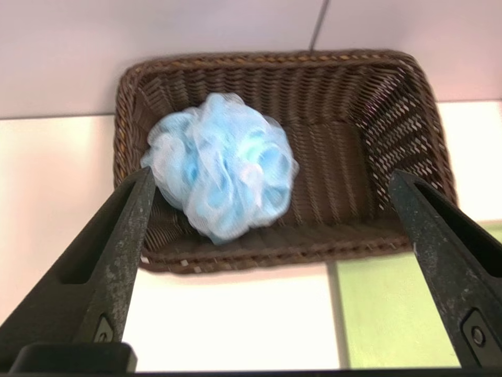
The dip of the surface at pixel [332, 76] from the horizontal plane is 87 deg.
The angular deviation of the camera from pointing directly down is 18 deg.
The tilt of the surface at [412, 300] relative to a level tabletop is 1 deg.
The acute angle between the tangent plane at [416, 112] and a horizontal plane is 78 deg.
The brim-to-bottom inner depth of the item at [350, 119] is 4.0 inches.
